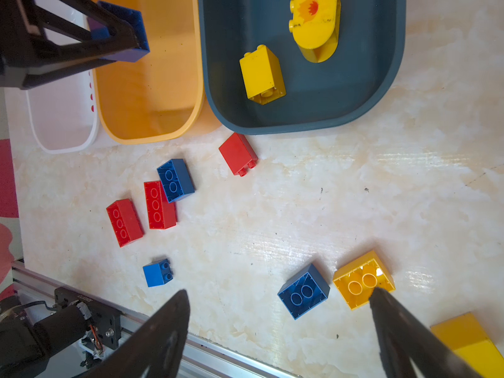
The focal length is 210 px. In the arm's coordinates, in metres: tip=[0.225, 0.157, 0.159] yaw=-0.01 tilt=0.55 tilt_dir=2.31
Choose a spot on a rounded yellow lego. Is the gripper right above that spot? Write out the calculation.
Rounded yellow lego: at (313, 25)
Spot straight below the gripper: (330, 220)
Offset right in the image ≈ -0.010 m
Offset up in the image ≈ 0.171 m
Image right, in the arm's axes = (cos(yaw), sin(yaw)) = (cos(-0.01), sin(-0.01)) = (1.000, -0.010)
Image up, in the arm's axes = (-sin(yaw), cos(yaw)) = (0.010, 1.000)
Move = offset right × image right + offset up × image up = -0.010 × (1.000, -0.010) + 0.171 × (0.010, 1.000) = (-0.008, 0.171) m
Goal = tip + move = (0.225, 0.157) + (-0.008, 0.171) = (0.217, 0.328) m
Length of the move = √((-0.008)² + 0.171²) = 0.171 m
Lined up (within 0.02 m)? 0.171 ≥ 0.02, so no
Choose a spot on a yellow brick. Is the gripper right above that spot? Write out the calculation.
Yellow brick: at (259, 63)
Spot straight below the gripper: (330, 220)
Offset right in the image ≈ -0.064 m
Offset up in the image ≈ 0.149 m
Image right, in the arm's axes = (cos(yaw), sin(yaw)) = (cos(-0.01), sin(-0.01)) = (1.000, -0.010)
Image up, in the arm's axes = (-sin(yaw), cos(yaw)) = (0.010, 1.000)
Move = offset right × image right + offset up × image up = -0.064 × (1.000, -0.010) + 0.149 × (0.010, 1.000) = (-0.063, 0.150) m
Goal = tip + move = (0.225, 0.157) + (-0.063, 0.150) = (0.162, 0.307) m
Length of the move = √((-0.063)² + 0.150²) = 0.163 m
Lined up (within 0.02 m)? 0.163 ≥ 0.02, so no
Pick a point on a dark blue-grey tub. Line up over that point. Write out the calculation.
Dark blue-grey tub: at (332, 89)
Spot straight below the gripper: (330, 220)
Offset right in the image ≈ 0.002 m
Offset up in the image ≈ 0.127 m
Image right, in the arm's axes = (cos(yaw), sin(yaw)) = (cos(-0.01), sin(-0.01)) = (1.000, -0.010)
Image up, in the arm's axes = (-sin(yaw), cos(yaw)) = (0.010, 1.000)
Move = offset right × image right + offset up × image up = 0.002 × (1.000, -0.010) + 0.127 × (0.010, 1.000) = (0.003, 0.127) m
Goal = tip + move = (0.225, 0.157) + (0.003, 0.127) = (0.228, 0.284) m
Length of the move = √(0.003² + 0.127²) = 0.127 m
Lined up to begin with (within 0.02 m)? 0.127 ≥ 0.02, so no
